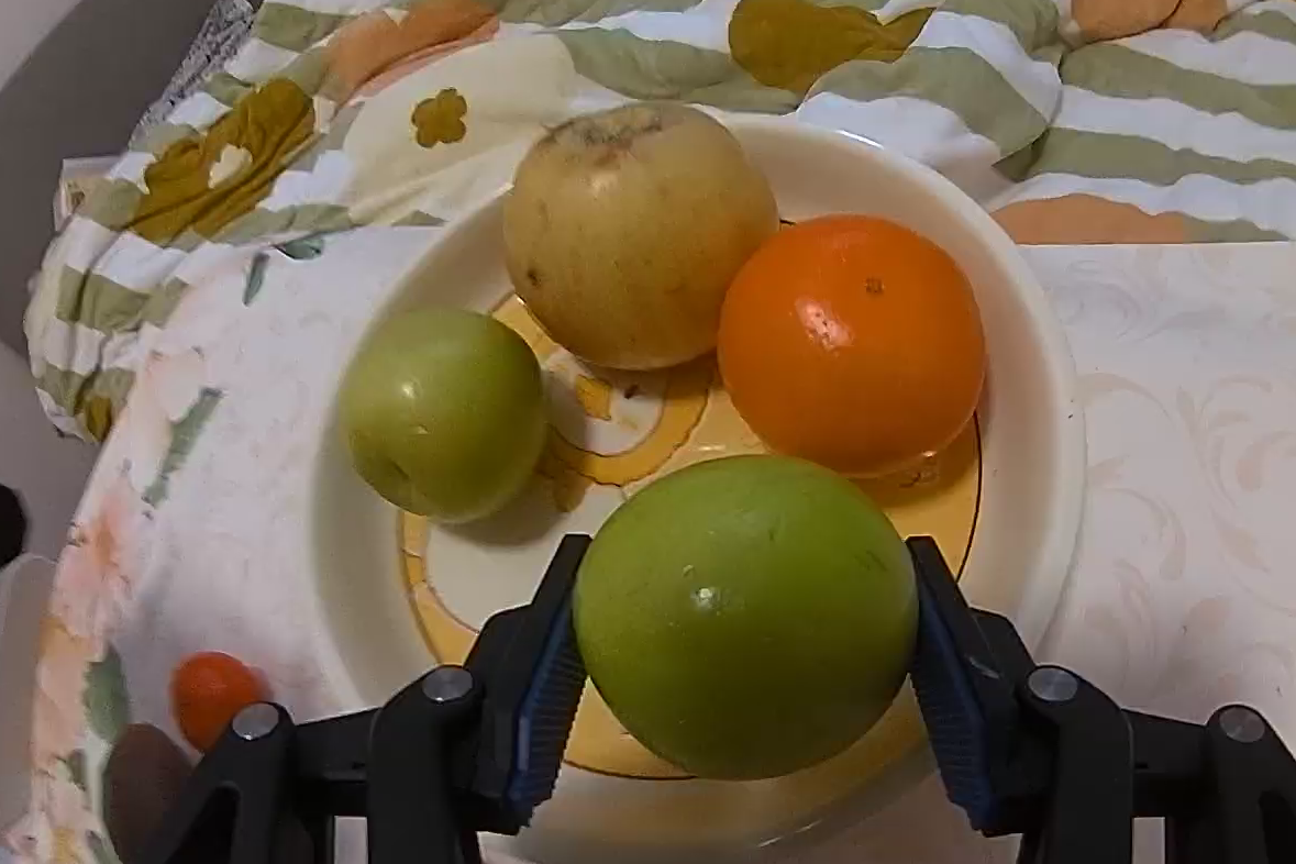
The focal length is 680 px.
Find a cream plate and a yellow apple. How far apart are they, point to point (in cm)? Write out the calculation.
Cream plate: at (1058, 402), depth ≈ 13.0 cm
Yellow apple: at (640, 232), depth ≈ 14.4 cm
Difference in the image plane ≈ 9.6 cm
Depth difference = 14.4 − 13.0 = 1.4 cm
Distance = √(difference in the image plane² + depth difference²) = √(9.6² + 1.4²) = 9.7 cm
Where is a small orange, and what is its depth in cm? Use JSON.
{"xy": [213, 695], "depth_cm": 14.3}
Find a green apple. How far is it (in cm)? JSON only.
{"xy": [744, 618], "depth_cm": 8.1}
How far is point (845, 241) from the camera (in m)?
0.14
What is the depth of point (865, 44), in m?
0.50
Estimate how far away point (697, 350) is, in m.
0.17
